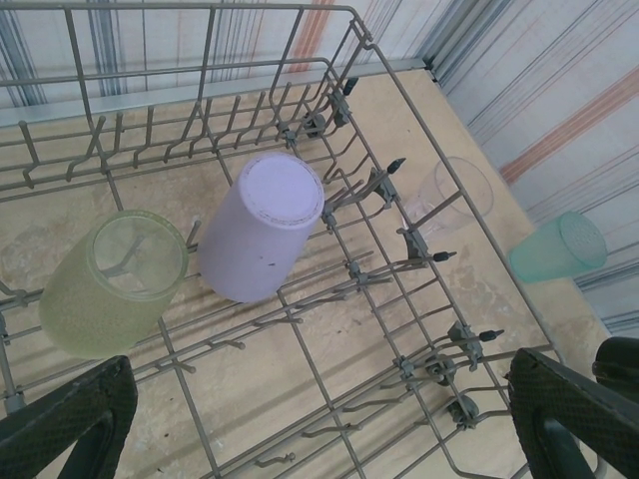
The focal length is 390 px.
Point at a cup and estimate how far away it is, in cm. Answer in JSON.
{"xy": [114, 284], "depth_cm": 21.2}
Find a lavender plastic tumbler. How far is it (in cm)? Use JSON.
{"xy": [258, 232], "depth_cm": 25.7}
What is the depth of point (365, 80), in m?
0.62
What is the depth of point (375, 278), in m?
0.41
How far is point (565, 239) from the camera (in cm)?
49.0
